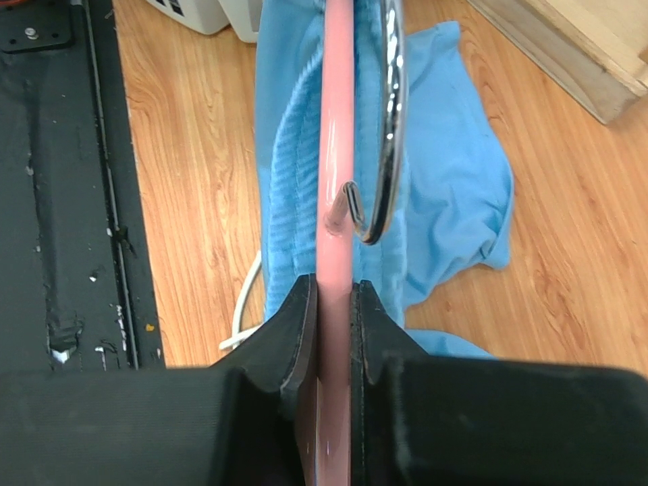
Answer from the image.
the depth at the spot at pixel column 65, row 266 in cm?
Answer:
39cm
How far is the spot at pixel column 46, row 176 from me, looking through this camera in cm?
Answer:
41cm
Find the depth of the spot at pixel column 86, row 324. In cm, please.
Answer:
38cm
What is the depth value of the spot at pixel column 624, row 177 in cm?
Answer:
45cm
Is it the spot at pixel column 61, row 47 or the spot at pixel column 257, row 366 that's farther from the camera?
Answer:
The spot at pixel column 61, row 47
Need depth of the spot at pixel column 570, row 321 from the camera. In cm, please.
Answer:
41cm
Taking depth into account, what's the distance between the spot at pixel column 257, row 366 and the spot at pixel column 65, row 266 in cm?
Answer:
39cm
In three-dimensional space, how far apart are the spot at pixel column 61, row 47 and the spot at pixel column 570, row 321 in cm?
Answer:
58cm
